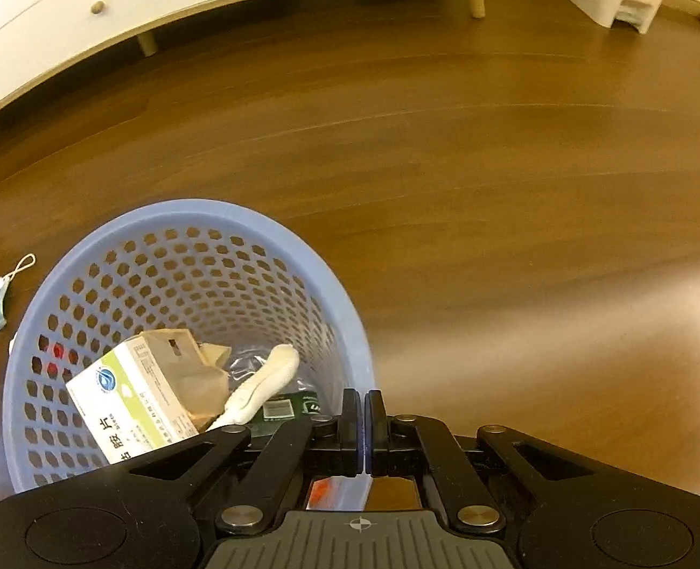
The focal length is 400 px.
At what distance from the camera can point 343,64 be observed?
1.898 ft

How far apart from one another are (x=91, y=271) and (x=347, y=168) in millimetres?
345

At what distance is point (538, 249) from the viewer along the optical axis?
42.7 centimetres

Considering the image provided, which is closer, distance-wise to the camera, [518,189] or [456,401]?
[456,401]

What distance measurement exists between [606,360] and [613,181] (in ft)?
0.857

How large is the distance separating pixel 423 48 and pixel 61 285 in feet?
2.075

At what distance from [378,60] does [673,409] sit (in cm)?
64.6

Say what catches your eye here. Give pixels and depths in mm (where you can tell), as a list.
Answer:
- white sock-like roll [267, 380]
- green-and-white box [128, 405]: 186 mm
- basket [182, 221]: 189 mm

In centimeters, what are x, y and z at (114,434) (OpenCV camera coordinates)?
(-12.9, 8.0, 18.2)

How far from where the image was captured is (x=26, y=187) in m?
0.549

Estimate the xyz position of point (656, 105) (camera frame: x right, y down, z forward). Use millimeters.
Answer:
(561, -343, 531)

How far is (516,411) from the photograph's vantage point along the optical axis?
14.13 inches

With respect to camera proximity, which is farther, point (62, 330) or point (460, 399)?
point (460, 399)

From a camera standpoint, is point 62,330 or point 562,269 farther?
point 562,269

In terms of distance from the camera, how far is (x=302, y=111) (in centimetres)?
53.7

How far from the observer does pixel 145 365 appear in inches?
7.71

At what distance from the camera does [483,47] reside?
23.16 inches

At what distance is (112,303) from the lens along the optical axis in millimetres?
220
